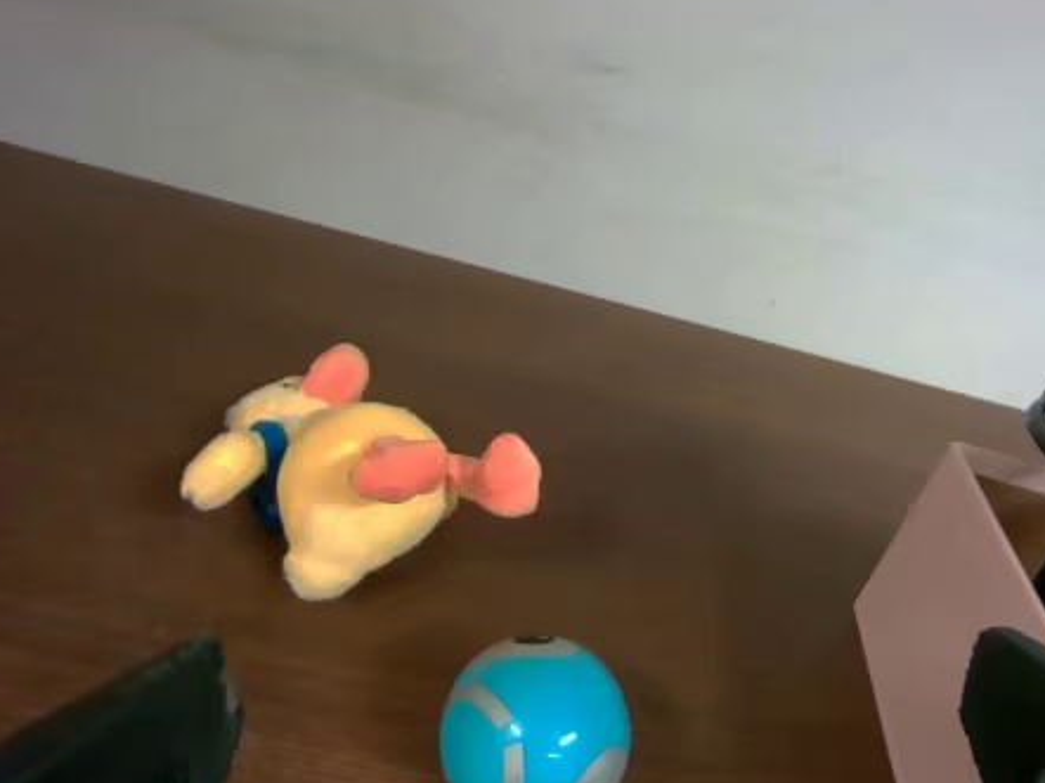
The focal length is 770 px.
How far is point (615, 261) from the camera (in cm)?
60.1
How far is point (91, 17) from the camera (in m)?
0.527
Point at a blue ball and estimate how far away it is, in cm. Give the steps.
Location: (535, 715)
Opposite edges: (440, 730), (630, 730)
Size in pixels = 630 - 440 = 190 px
Actual size ~ 5.6 cm
Distance from the camera = focal length * actual size / size in pixels = 770 * 5.6 / 190 = 22.7 cm
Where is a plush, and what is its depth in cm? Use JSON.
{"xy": [346, 469], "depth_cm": 27.7}
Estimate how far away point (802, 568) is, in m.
0.394
